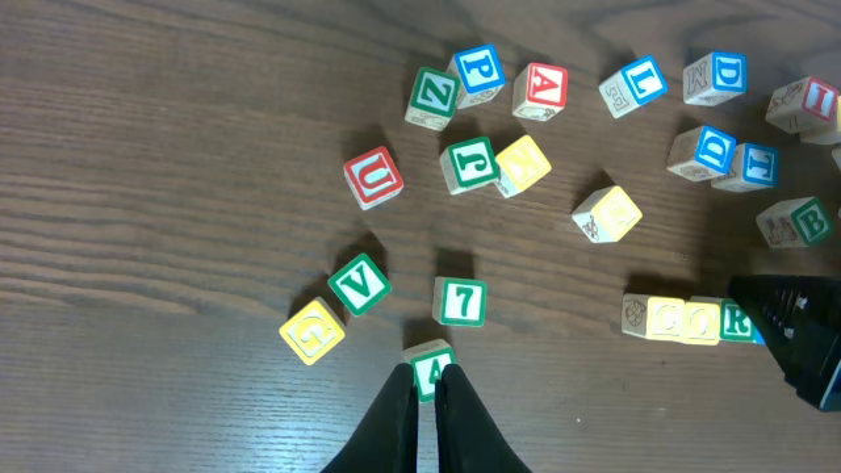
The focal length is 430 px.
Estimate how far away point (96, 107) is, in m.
0.280
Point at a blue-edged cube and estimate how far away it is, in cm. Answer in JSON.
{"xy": [716, 72], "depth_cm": 32.2}
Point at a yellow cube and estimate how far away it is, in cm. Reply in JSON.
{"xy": [313, 329], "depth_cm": 26.5}
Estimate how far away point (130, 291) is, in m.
0.277
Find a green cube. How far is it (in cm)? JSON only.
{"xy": [360, 284], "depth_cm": 27.1}
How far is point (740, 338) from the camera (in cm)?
31.3
